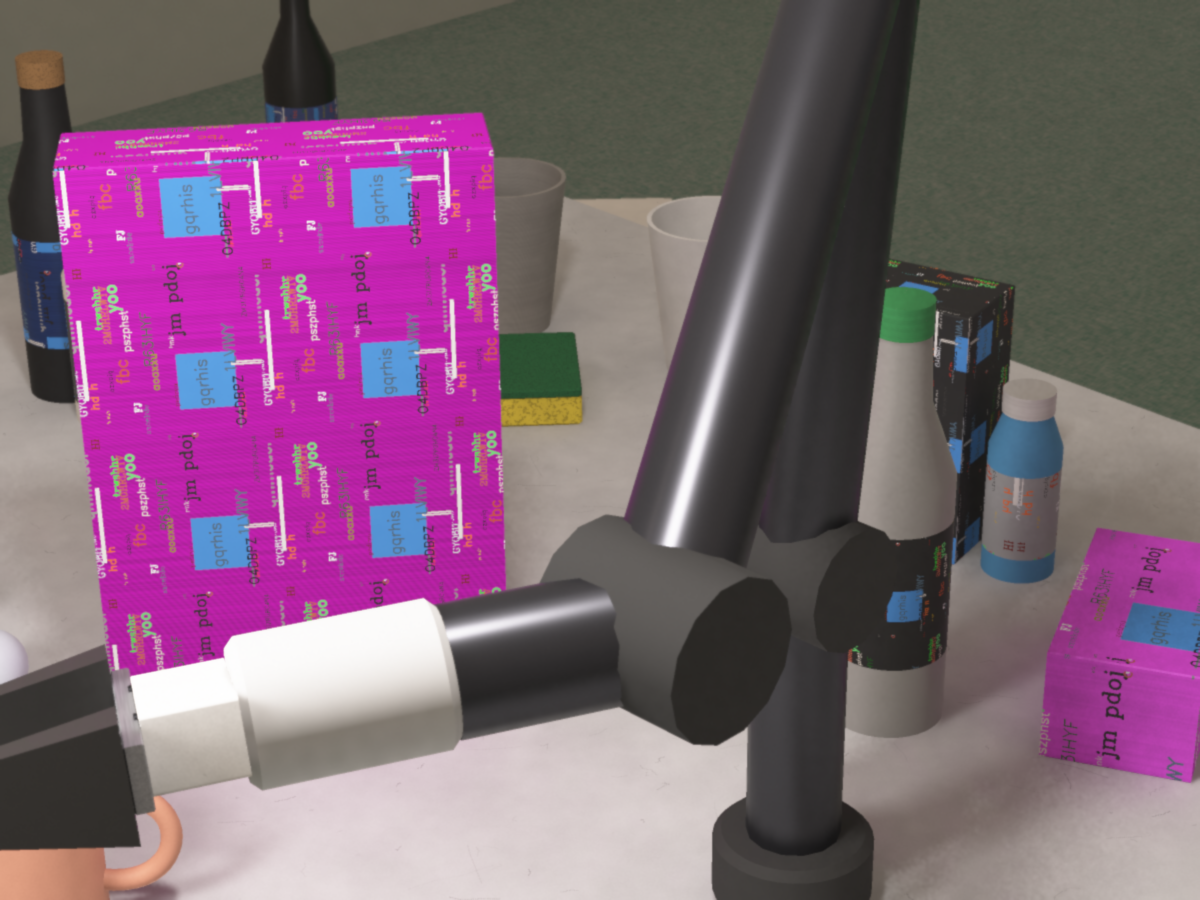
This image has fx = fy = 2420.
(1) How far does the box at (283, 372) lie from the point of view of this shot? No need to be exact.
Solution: Looks like 4 ft.
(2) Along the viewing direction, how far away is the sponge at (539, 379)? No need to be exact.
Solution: 5 ft, roughly.
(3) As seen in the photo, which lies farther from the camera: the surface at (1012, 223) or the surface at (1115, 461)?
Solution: The surface at (1012, 223) is farther.
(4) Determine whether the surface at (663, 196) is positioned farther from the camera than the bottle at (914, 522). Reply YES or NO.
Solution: YES
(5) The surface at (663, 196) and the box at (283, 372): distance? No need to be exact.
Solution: Just about 11 ft.
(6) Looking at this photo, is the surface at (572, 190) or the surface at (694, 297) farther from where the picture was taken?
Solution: I think the surface at (572, 190).
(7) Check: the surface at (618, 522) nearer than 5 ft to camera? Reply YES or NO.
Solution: YES
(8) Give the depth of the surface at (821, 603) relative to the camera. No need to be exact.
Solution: About 3 ft.
